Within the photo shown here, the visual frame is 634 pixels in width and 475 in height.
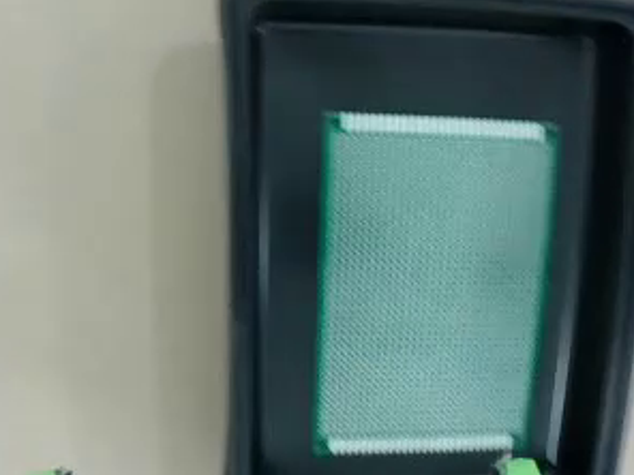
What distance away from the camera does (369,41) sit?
24.2 centimetres

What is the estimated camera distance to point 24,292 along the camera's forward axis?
249mm

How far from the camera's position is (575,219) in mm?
261

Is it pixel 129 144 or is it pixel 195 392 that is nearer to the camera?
pixel 129 144

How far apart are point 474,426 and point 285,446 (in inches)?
2.76

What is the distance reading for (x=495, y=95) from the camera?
9.84 inches

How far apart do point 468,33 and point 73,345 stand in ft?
0.557

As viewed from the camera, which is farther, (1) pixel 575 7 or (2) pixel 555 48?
(2) pixel 555 48

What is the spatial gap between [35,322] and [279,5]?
134 millimetres

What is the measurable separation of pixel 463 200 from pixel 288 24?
0.270ft

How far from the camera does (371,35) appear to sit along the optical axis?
24.1 centimetres

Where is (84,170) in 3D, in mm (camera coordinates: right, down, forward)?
(-75, -22, 242)

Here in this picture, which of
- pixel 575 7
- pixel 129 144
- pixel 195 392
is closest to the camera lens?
pixel 575 7

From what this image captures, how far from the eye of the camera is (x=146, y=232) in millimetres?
249

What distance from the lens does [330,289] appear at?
0.258 meters

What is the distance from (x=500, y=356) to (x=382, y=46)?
117 millimetres

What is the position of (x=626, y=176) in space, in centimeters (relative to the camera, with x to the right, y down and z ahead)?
(10.2, -2.0, 23.9)

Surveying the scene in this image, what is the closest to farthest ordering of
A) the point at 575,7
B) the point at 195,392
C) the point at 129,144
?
the point at 575,7, the point at 129,144, the point at 195,392

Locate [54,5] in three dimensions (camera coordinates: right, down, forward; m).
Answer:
(-0.083, -0.075, 0.229)

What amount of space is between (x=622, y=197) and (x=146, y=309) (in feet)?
0.536

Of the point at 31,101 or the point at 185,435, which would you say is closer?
the point at 31,101

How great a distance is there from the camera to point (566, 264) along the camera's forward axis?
0.869 feet

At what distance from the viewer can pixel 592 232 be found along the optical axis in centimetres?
25.8
